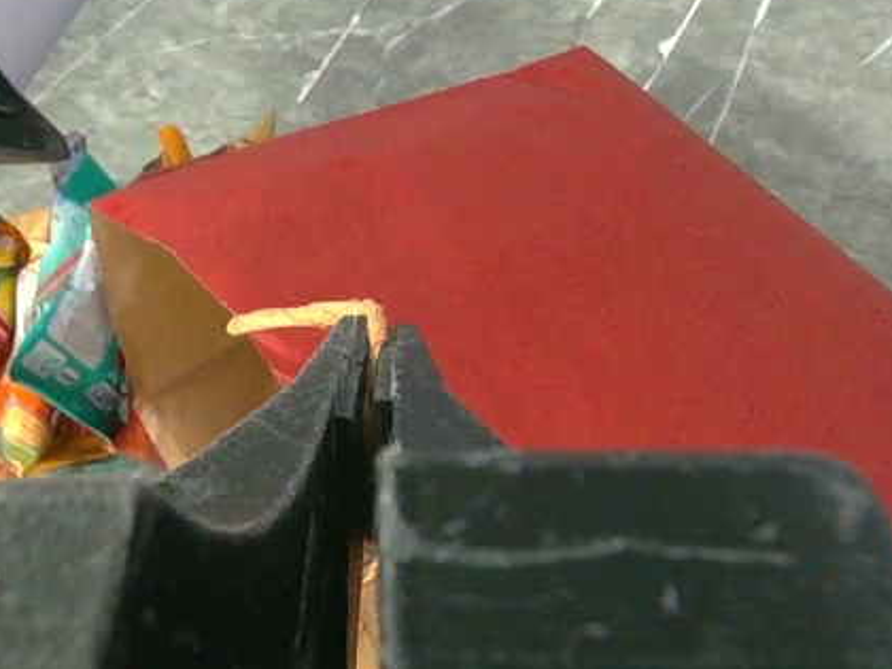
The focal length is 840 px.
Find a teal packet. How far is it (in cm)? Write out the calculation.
Position in the image: (69, 357)
Edges: (70, 134), (70, 417)
Span in the image = 417 - 134 = 283 px
Actual span: about 15.9 cm
Distance from the camera = focal length * actual span / span in the image = 840 * 15.9 / 283 = 47.2 cm
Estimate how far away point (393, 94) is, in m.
0.578
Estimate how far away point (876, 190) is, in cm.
43.4
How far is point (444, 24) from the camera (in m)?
0.580
